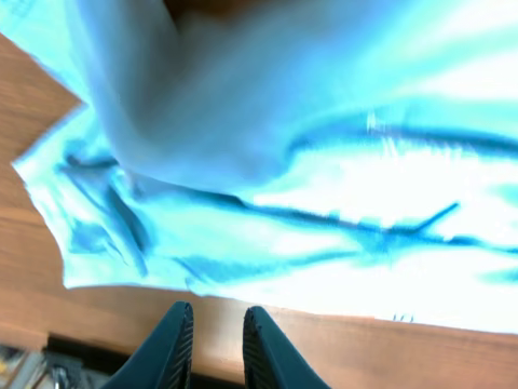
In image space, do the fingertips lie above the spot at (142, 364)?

Yes.

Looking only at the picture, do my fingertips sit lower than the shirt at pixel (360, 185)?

Yes.

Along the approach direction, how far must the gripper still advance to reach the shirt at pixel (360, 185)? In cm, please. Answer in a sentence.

The shirt at pixel (360, 185) is 10.5 cm ahead.

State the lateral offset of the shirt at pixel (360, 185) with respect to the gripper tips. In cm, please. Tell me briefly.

7.8 cm to the right or so.

